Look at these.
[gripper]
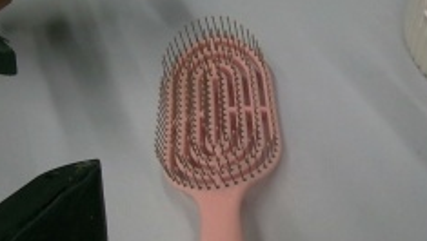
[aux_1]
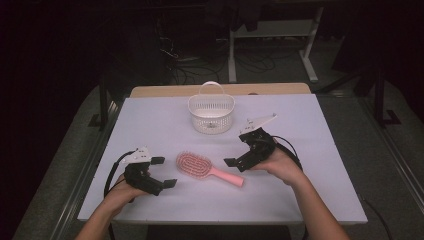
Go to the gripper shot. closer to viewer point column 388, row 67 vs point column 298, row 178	point column 298, row 178
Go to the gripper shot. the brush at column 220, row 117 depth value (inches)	9.6
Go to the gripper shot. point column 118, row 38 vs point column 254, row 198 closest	point column 254, row 198
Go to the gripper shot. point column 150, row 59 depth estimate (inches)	12.0
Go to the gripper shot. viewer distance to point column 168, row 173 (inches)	8.8
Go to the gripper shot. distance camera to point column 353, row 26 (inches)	11.2
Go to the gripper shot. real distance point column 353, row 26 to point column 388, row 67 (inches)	1.8
